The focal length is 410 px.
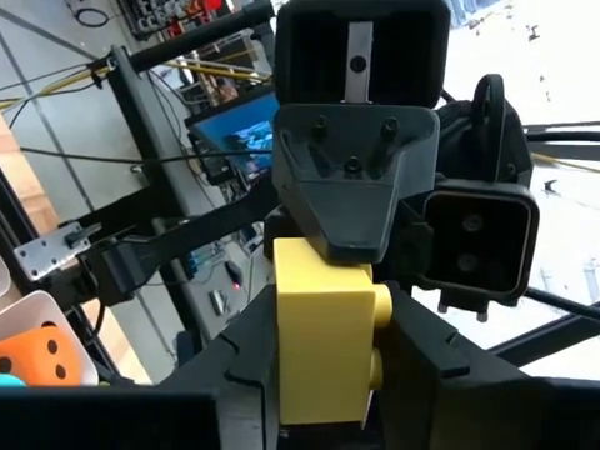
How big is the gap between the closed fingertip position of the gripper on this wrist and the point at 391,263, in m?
0.077

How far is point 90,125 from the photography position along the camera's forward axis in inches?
120.31

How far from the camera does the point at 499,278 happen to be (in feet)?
0.577

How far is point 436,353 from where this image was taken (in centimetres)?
6.8

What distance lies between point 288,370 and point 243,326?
1.4 centimetres

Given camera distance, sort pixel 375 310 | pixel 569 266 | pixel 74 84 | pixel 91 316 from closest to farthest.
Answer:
pixel 375 310 < pixel 91 316 < pixel 74 84 < pixel 569 266

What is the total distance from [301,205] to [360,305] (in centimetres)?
3.8

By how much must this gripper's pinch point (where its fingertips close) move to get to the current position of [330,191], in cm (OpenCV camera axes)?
(0.3, -2.9, 0.3)

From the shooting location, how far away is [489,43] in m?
2.798

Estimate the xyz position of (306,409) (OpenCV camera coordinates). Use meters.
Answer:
(0.001, 0.039, 0.085)

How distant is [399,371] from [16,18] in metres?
3.642

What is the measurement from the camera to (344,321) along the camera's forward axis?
0.264 feet

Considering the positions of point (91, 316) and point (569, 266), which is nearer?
point (91, 316)

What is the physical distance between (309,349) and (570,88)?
9.990 ft

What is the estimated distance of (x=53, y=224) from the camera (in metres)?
0.662

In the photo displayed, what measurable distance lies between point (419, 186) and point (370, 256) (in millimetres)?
60

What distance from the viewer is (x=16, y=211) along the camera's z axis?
556 mm

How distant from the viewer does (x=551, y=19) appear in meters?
2.553

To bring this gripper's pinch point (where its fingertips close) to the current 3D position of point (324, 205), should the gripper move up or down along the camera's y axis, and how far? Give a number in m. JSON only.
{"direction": "up", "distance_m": 0.025}

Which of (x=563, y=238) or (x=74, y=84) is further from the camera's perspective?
(x=563, y=238)

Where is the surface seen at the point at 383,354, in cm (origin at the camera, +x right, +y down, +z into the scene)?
(1.5, 2.4, 7.5)

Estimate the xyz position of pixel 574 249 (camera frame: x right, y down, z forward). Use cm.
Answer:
(197.5, 17.7, 297.4)

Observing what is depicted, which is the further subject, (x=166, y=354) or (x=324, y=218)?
(x=166, y=354)

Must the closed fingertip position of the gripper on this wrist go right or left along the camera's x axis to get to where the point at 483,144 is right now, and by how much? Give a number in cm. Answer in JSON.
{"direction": "right", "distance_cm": 9.3}

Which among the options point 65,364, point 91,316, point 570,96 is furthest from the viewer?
point 570,96

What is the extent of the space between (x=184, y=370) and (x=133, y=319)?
256.6 centimetres

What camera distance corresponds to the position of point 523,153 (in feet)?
0.737
